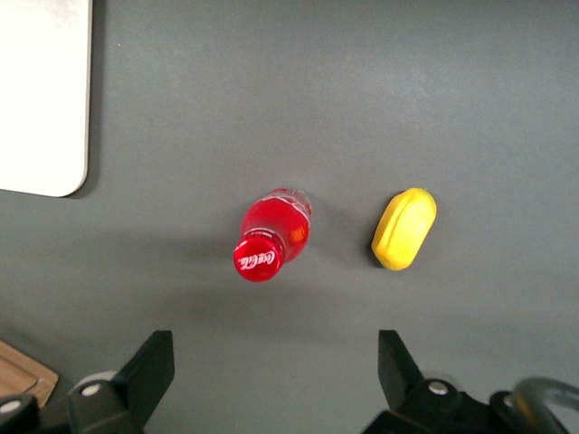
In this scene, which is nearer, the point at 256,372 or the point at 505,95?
the point at 505,95

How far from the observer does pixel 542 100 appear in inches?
13.12

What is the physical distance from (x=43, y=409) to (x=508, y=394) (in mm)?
128

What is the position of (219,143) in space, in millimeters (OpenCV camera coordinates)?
(-76, -76, 358)

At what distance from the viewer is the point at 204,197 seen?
0.37 metres

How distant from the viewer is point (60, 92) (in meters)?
0.36

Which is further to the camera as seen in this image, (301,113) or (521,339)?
(521,339)

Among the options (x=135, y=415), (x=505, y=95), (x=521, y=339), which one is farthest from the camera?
(x=521, y=339)

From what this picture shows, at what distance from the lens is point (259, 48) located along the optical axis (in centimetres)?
34.1

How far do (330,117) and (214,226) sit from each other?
0.17 m

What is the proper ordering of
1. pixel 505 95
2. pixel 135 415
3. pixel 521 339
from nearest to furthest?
1. pixel 135 415
2. pixel 505 95
3. pixel 521 339

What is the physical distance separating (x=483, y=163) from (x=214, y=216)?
279 mm

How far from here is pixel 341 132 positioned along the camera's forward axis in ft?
1.15

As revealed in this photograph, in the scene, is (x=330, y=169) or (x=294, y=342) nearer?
(x=330, y=169)

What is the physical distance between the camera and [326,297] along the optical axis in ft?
1.24

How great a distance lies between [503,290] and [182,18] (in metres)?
0.43

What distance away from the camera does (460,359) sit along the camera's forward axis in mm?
380

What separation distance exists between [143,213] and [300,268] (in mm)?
180

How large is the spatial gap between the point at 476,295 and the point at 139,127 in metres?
0.40

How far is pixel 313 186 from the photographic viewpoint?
0.36 m

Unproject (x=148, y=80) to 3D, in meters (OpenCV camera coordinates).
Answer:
(-0.147, -0.140, 0.352)

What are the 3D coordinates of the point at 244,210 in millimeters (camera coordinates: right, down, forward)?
(-52, -8, 368)

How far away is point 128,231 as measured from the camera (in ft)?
1.25
